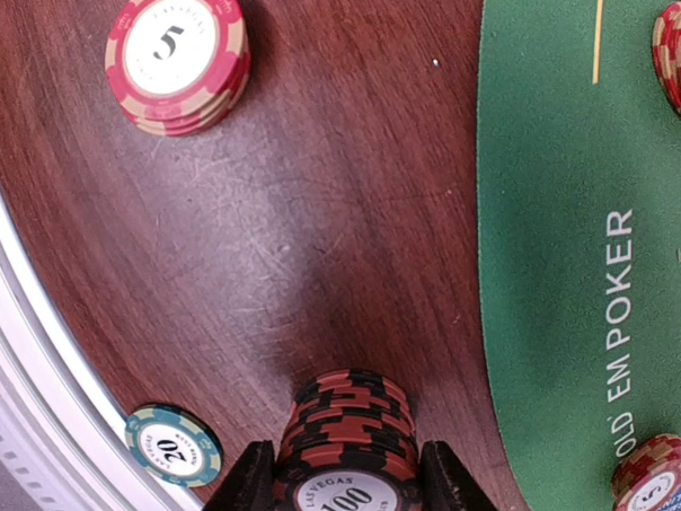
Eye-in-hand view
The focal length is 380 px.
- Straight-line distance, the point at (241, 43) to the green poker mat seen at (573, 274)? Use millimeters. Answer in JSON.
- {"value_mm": 109}
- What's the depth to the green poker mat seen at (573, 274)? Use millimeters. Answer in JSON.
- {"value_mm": 99}
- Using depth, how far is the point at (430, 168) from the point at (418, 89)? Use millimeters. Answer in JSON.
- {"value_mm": 21}
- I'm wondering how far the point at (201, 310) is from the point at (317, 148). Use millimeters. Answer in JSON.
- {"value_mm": 59}
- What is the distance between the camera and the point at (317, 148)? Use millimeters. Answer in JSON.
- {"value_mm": 96}
